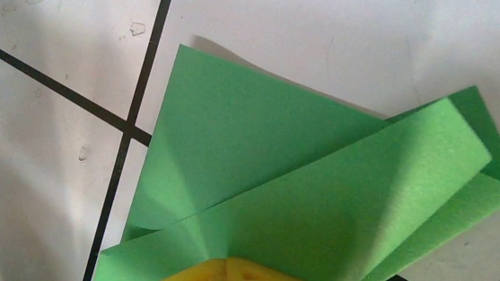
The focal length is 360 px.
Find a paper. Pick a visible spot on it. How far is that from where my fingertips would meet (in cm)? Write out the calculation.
Where the fingertips would meet: at (227, 277), depth ~ 9.3 cm
Paper: at (265, 171), depth ~ 8.4 cm
Forward = object depth - fingertip depth = 8.4 - 9.3 = -0.9 cm
Right of the fingertips ~ 0.9 cm
Down from the fingertips ~ -2.8 cm
Straight-line distance = sqrt(forward**2 + right**2 + down**2) = sqrt((-0.9)**2 + 0.9**2 + (-2.8)**2) = 3.1 cm
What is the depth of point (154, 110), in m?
0.11
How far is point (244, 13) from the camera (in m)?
0.09
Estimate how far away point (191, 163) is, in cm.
9.5
